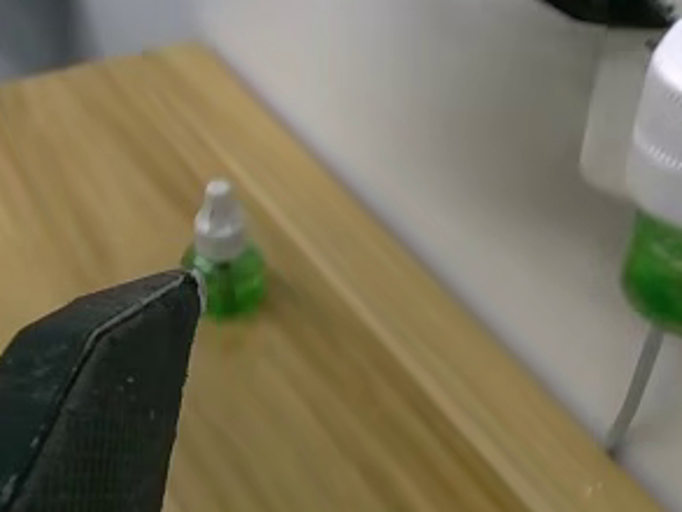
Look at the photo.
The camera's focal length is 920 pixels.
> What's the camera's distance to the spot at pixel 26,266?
0.561 m.
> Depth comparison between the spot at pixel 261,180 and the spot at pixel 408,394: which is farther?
The spot at pixel 261,180.
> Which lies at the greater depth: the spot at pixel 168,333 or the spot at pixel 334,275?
The spot at pixel 334,275.
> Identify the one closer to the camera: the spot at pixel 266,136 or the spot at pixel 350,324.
The spot at pixel 350,324.
